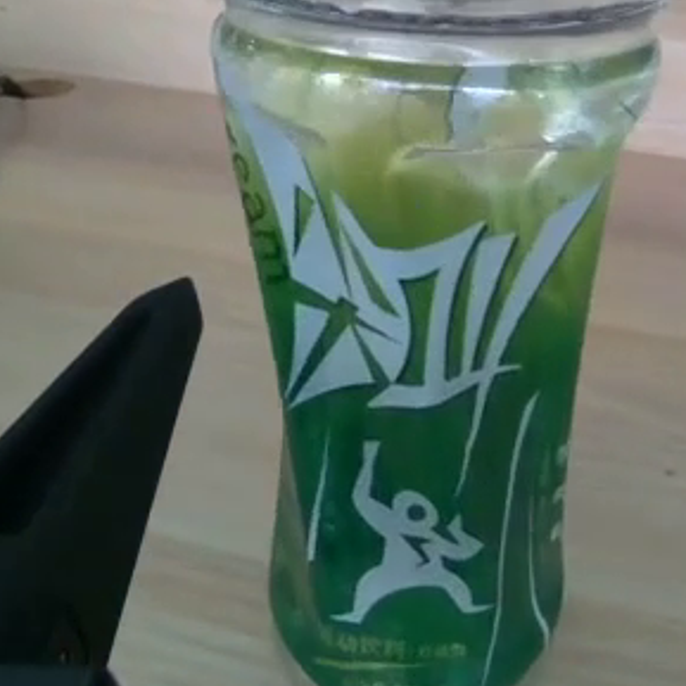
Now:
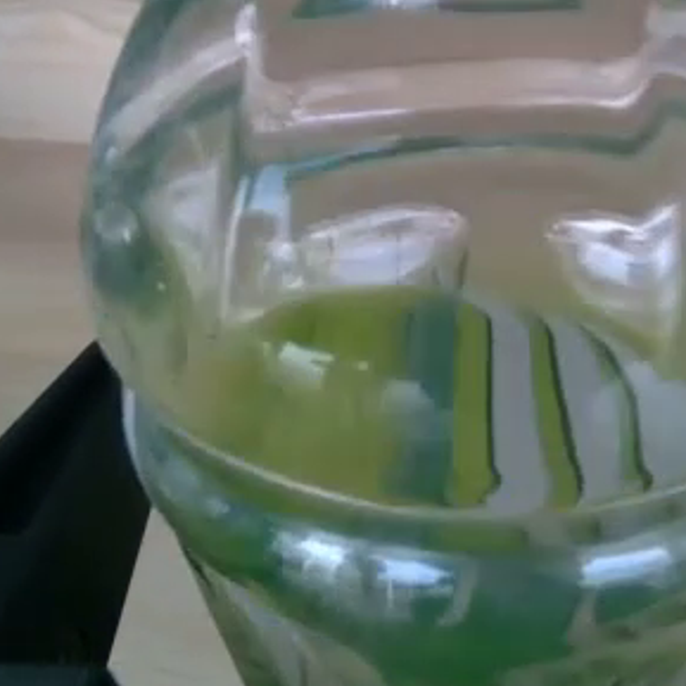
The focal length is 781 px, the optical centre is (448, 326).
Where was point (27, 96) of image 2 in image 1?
[116, 39]
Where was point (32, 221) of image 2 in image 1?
[110, 141]
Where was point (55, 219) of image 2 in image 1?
[131, 141]
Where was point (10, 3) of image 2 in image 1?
out of view
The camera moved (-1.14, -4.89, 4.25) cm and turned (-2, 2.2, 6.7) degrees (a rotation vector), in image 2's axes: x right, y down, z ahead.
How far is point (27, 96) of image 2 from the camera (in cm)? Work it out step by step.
Same point in image 1: (116, 39)
Lens distortion: small
Corrected for the turn = (116, 39) rotated by (2, -2.2, -6.7) degrees = (41, 46)
Shift in y = 46 - 96 = -50 px
Pixels from centre = 46 - 326 = -280 px
Depth = (focal length * move down - pixels from centre * move ahead) / shift = (781 * (-4.89) - (-280) * 4.25) / (-50) = (-3819.09 - (-1190)) / (-50) = -2629.09 / (-50) = 52.6 cm
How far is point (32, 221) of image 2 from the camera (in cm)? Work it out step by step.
Same point in image 1: (110, 141)
Lens distortion: small
Corrected for the turn = (110, 141) rotated by (2, -2.2, -6.7) degrees = (49, 152)
Shift in y = 152 - 221 = -69 px
Pixels from centre = 152 - 326 = -174 px
Depth = (focal length * move down - pixels from centre * move ahead) / shift = (781 * (-4.89) - (-174) * 4.25) / (-69) = (-3819.09 - (-739.5)) / (-69) = -3079.59 / (-69) = 44.6 cm
